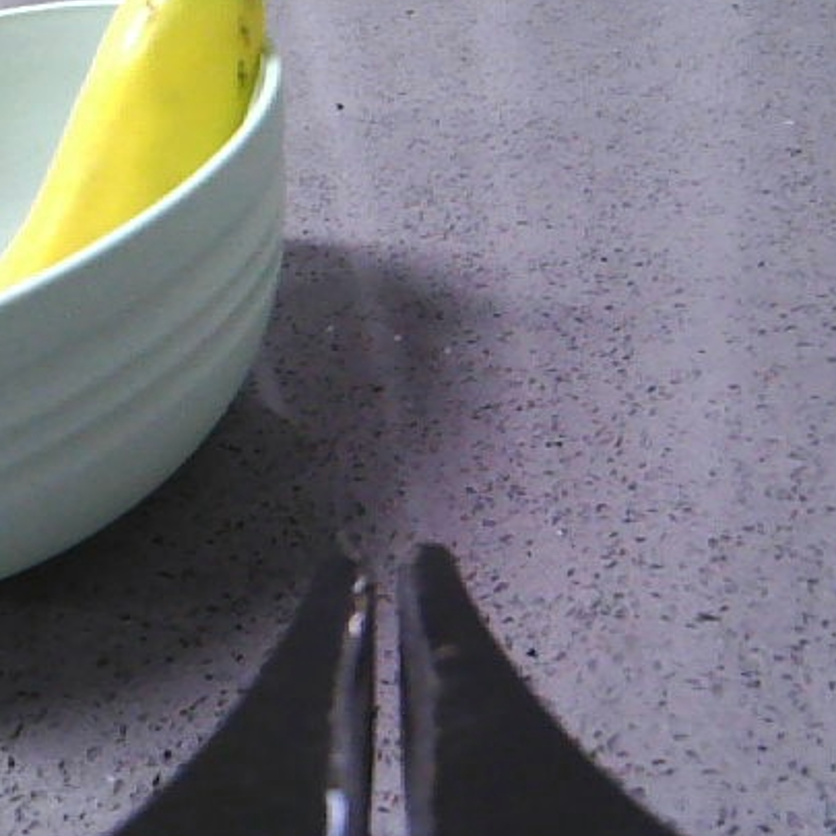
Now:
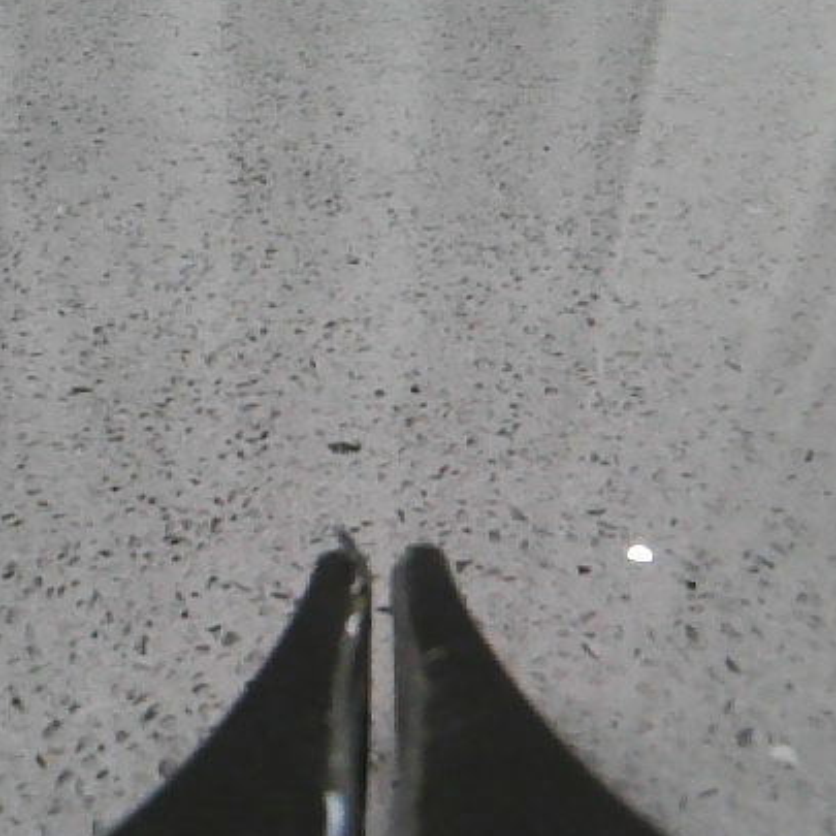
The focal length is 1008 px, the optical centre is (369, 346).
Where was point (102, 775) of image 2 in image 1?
out of view
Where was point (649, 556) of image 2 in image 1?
out of view
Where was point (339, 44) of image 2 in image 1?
out of view
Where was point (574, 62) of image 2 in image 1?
out of view
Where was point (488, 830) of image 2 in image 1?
on the gripper
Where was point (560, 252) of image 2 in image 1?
out of view
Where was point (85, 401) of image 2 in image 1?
[718, 638]
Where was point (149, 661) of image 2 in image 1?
out of view
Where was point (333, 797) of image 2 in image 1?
on the gripper
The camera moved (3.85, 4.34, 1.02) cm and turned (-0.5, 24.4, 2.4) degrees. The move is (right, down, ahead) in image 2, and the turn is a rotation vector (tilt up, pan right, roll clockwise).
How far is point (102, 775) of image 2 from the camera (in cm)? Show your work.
Match in image 1: out of view, so can't triangulate
Depth ≈ 13.8 cm
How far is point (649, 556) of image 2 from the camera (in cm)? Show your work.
Match in image 1: out of view, so can't triangulate
Depth ≈ 17.4 cm
